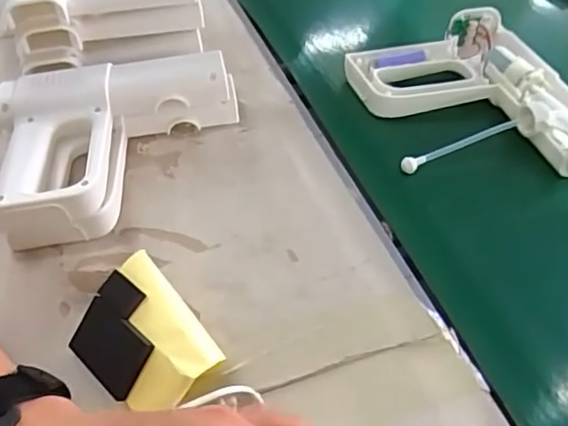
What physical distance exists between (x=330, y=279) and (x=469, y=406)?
0.123 m

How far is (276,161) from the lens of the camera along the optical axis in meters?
0.517

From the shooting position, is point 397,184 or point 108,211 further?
point 397,184

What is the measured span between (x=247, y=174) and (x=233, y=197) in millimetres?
31

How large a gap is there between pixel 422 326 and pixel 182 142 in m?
0.271

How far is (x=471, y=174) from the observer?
53.8 centimetres

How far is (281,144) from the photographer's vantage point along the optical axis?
1.741ft

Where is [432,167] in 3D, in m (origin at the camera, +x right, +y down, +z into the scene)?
(0.131, -0.041, 0.531)

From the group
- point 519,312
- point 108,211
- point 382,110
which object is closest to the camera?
point 108,211

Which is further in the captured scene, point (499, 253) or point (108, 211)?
point (499, 253)

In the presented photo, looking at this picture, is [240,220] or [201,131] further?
[201,131]

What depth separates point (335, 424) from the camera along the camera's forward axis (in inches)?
14.21

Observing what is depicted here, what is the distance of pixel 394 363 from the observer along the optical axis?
0.388 metres

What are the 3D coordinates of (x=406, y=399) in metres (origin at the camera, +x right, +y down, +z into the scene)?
(0.075, 0.116, 0.373)

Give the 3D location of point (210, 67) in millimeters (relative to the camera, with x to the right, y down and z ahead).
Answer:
(-66, -130, 509)

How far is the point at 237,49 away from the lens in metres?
0.624

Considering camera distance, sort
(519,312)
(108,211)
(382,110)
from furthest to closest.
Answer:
(382,110) → (519,312) → (108,211)

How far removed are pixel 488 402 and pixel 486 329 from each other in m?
0.156

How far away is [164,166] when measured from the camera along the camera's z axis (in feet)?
1.701

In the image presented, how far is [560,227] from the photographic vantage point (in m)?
0.518

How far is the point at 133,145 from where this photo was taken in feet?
1.740

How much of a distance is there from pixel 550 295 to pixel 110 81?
1.389ft
